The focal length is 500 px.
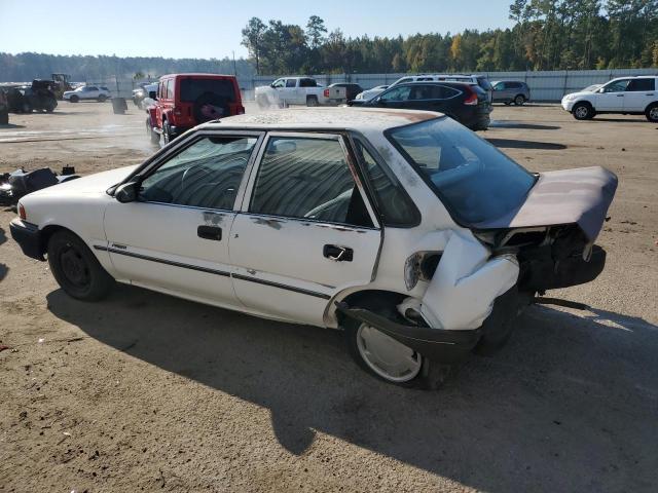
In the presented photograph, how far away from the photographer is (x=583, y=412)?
2.80 m

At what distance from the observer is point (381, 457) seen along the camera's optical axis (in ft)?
8.33

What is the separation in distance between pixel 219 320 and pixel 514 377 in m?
2.21

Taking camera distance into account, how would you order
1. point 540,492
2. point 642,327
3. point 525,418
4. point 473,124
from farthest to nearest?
point 473,124, point 642,327, point 525,418, point 540,492

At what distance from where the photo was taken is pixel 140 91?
35.8m

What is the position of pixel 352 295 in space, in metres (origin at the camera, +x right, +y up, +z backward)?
(0.14, -0.29, -3.00)

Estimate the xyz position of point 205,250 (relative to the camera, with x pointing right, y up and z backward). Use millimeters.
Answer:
(-844, -25, -3436)

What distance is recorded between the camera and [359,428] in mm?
2746

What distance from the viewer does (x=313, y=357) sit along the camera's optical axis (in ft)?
11.3

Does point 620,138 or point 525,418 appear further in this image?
point 620,138

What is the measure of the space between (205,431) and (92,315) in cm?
192

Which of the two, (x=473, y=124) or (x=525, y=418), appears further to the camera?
(x=473, y=124)

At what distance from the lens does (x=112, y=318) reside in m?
4.08

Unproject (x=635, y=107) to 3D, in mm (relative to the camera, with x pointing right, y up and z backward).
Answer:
(11844, 5376, -19453)

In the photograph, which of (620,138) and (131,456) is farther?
(620,138)

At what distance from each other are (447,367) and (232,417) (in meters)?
1.28

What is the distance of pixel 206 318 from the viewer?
13.3 feet

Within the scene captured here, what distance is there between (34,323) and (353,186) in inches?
114

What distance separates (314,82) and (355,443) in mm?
30605

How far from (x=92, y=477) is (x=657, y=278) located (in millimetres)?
4698

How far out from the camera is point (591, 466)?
2412 millimetres

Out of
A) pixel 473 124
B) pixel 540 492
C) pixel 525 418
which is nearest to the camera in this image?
pixel 540 492

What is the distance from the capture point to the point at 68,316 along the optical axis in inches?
162
